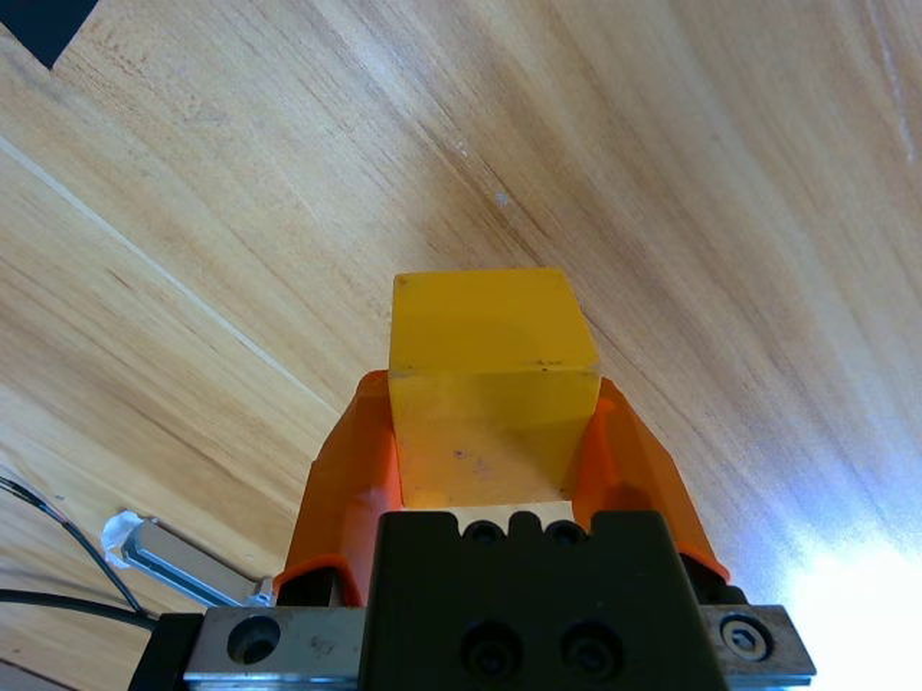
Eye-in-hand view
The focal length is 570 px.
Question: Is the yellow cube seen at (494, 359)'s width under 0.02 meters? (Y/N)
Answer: N.

